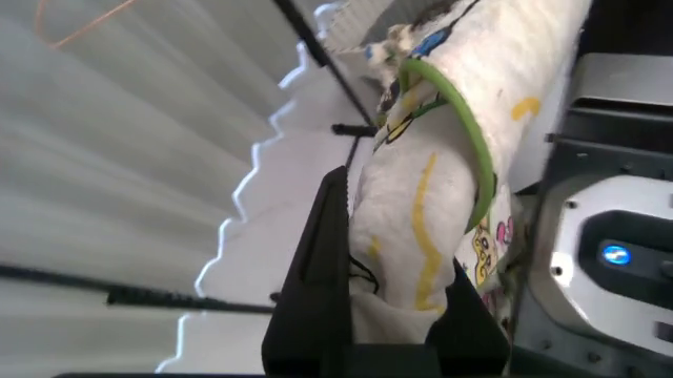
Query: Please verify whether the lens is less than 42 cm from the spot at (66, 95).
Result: No
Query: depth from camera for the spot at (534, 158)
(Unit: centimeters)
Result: 105.1 cm
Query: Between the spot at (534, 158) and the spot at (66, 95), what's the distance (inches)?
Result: 54.4 in
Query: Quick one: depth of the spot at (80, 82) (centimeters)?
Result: 95.2 cm
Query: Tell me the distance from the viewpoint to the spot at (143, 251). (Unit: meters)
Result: 1.225 m
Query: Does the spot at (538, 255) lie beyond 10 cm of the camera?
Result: Yes
